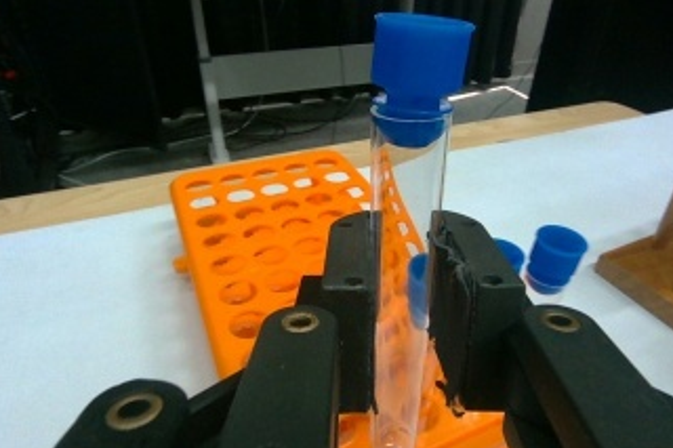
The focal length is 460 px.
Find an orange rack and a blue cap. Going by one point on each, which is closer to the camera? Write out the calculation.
Orange rack: pixel (259, 209), depth ~ 28.3 cm
Blue cap: pixel (558, 247), depth ~ 14.6 cm
Compare the depths: 14.6 < 28.3
Closer: blue cap
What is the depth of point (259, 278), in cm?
23.0
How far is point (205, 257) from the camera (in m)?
0.24
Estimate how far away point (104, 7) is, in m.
1.36
